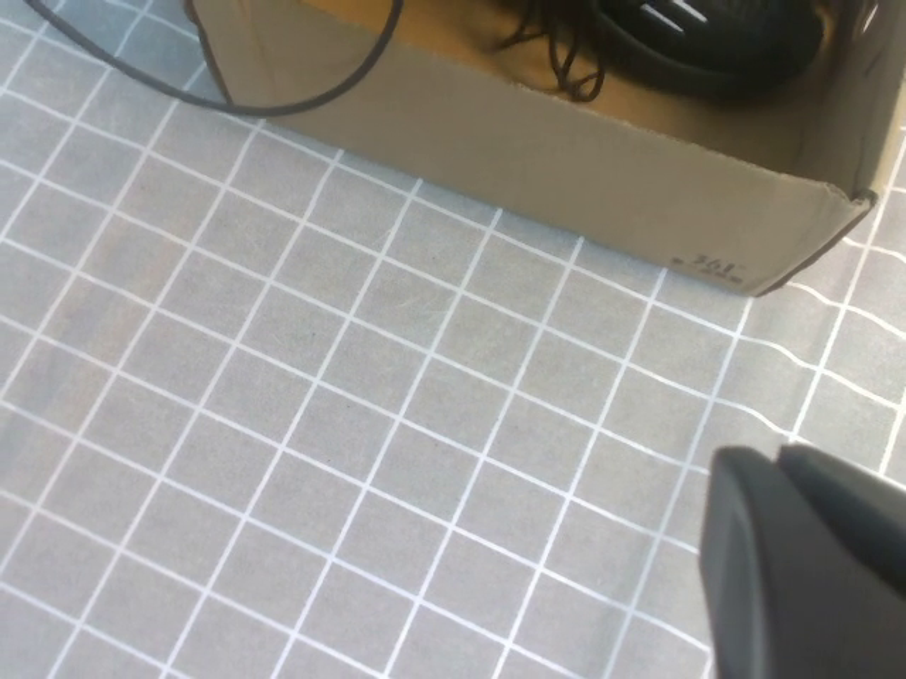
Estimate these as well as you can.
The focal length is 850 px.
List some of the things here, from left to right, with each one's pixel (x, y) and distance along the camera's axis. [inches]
- black cable: [540, 19]; 19.8 in
- black computer mouse: [702, 48]; 18.0 in
- cardboard box: [738, 198]; 14.3 in

